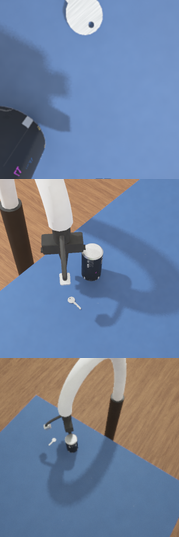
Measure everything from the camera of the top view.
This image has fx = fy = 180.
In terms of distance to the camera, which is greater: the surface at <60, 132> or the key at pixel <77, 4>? the surface at <60, 132>
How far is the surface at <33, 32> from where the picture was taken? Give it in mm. about 129 mm
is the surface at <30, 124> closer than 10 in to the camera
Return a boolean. true
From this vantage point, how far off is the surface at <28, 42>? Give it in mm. about 132 mm
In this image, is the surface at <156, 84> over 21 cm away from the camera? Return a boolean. false
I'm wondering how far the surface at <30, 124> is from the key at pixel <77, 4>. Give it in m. about 0.095 m
